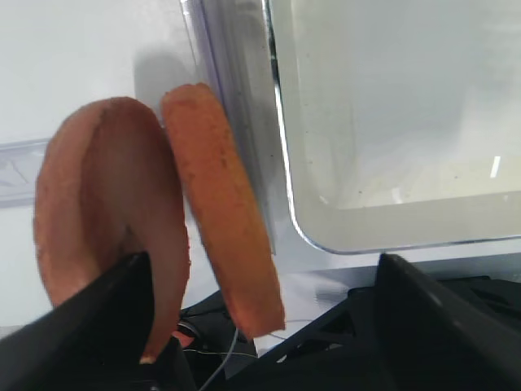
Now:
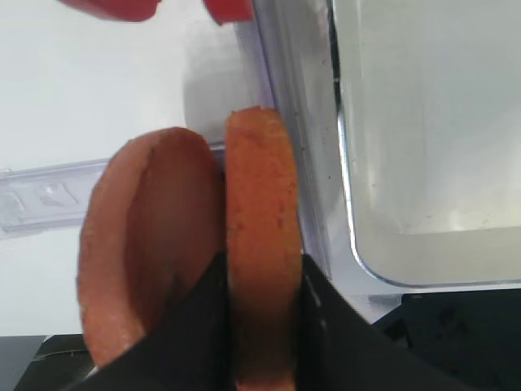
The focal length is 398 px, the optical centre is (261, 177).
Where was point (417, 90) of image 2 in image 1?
[344, 73]
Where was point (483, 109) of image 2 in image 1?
[400, 91]
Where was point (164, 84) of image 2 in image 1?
[115, 64]
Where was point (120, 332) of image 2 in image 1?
[74, 267]
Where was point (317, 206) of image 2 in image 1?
[261, 183]
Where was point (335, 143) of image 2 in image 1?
[276, 123]
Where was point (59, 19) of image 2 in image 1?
out of view
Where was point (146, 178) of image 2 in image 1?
[99, 134]
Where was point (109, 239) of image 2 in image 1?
[64, 182]
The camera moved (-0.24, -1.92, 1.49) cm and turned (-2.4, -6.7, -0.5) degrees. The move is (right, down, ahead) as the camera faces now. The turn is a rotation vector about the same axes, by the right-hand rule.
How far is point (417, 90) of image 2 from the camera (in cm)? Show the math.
Same point in image 1: (344, 73)
Lens distortion: small
Corrected for the turn = (344, 73) rotated by (2.4, 6.7, 0.5) degrees = (396, 52)
Shift in y = 52 − 90 = -38 px
Pixels from centre = 52 − 177 = -125 px
Depth = (focal length × move down − pixels from centre × move ahead) ÷ shift = (398 × (-1.92) − (-125) × 1.49) ÷ (-38) = (-764.16 − (-186.25)) ÷ (-38) = -577.91 ÷ (-38) = 15.2 cm
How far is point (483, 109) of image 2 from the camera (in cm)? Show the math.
Same point in image 1: (400, 91)
Lens distortion: small
Corrected for the turn = (400, 91) rotated by (2.4, 6.7, 0.5) degrees = (457, 70)
Shift in y = 70 − 109 = -39 px
Pixels from centre = 70 − 177 = -107 px
Depth = (focal length × move down − pixels from centre × move ahead) ÷ shift = (398 × (-1.92) − (-107) × 1.49) ÷ (-39) = (-764.16 − (-159.43)) ÷ (-39) = -604.73 ÷ (-39) = 15.5 cm
